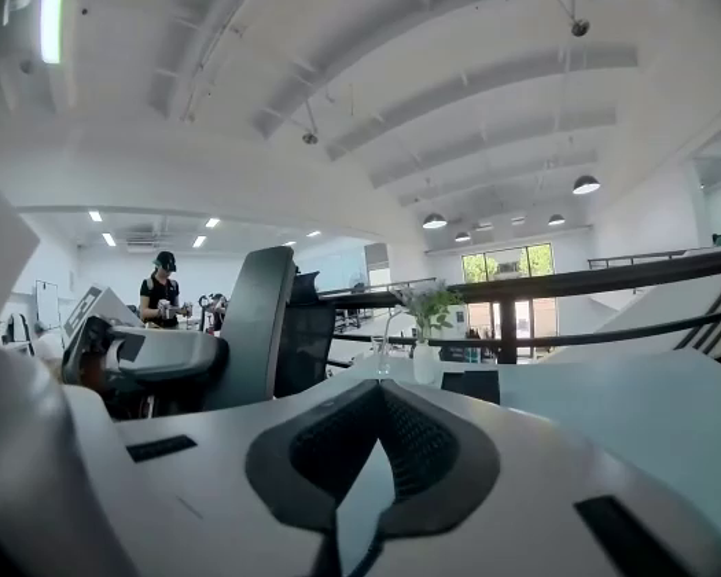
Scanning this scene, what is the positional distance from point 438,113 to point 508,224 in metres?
4.605

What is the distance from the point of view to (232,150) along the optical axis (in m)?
2.675

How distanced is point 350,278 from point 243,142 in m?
4.520

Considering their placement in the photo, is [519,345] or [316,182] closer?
[519,345]

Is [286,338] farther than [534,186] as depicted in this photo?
No

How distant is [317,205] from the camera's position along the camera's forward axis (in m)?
4.024

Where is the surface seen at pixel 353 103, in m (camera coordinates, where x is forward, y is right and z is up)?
(2.508, -0.176, 2.805)

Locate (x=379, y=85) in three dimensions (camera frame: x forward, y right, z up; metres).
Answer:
(2.167, 0.193, 2.843)

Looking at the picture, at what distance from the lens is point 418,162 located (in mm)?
4109

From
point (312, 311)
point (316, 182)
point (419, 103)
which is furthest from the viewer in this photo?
point (316, 182)

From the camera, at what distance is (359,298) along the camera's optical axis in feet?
3.447

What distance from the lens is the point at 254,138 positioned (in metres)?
2.742

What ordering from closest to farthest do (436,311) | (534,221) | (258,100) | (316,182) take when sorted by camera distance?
1. (436,311)
2. (258,100)
3. (316,182)
4. (534,221)

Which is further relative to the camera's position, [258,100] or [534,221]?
[534,221]

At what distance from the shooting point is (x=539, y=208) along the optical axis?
480.8cm

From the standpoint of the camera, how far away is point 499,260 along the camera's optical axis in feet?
19.778

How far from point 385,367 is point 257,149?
3.897 m

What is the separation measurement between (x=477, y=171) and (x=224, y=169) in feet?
17.405

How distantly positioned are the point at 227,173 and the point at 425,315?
11.967ft

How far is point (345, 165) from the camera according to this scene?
4.253m

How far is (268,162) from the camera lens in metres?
3.140

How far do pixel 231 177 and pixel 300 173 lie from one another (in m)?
1.289

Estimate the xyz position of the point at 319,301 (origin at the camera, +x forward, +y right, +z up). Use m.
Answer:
(1.005, -0.200, -0.064)
